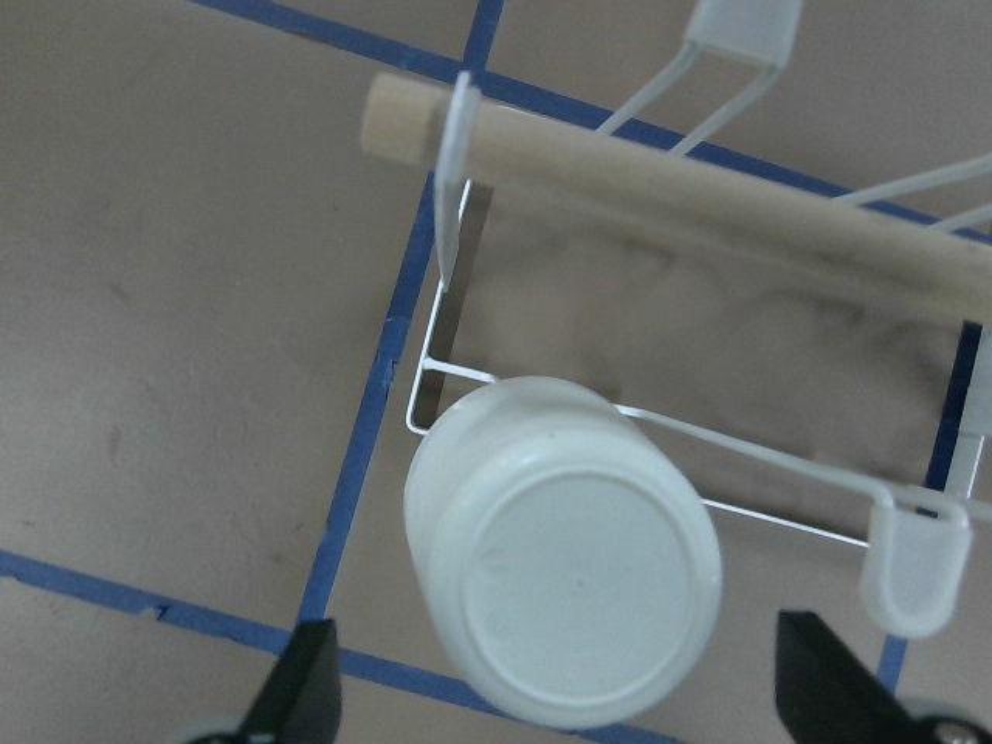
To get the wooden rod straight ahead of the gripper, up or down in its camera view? up
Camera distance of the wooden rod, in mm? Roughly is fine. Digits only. 120
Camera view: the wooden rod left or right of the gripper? right
